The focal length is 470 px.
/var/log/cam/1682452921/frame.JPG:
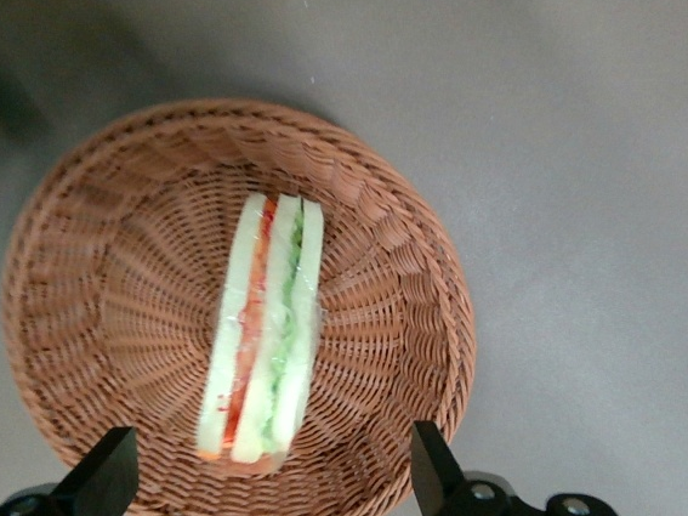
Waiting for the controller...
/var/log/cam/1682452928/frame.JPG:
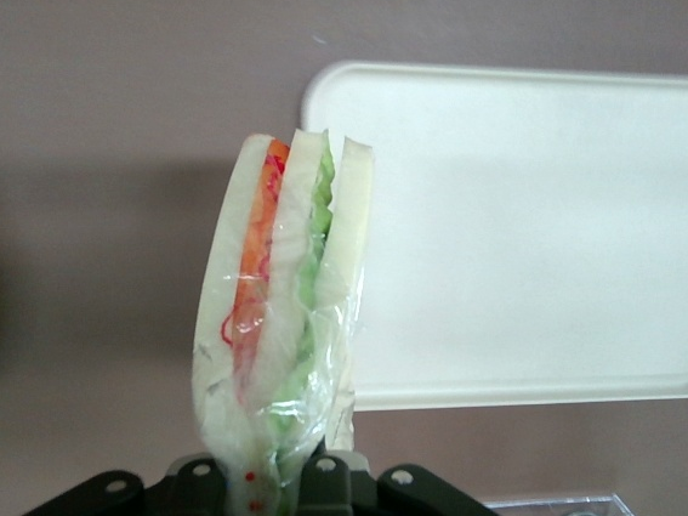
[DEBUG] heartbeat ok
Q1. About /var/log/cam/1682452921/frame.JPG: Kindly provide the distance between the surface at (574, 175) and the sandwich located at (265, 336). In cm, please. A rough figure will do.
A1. 22 cm

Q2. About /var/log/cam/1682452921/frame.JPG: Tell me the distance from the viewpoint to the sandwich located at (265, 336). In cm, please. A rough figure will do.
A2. 24 cm

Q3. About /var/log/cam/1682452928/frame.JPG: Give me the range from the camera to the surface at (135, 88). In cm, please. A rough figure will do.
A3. 31 cm

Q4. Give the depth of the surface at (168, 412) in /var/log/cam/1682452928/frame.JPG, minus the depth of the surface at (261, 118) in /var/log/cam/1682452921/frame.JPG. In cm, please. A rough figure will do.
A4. 13 cm

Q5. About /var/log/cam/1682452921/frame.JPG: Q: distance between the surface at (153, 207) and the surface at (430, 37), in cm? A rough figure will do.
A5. 20 cm

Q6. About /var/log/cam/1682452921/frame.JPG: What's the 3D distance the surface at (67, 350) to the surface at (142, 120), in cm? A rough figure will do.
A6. 17 cm

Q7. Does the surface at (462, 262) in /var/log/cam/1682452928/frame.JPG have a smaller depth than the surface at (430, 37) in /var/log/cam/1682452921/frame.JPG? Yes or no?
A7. no

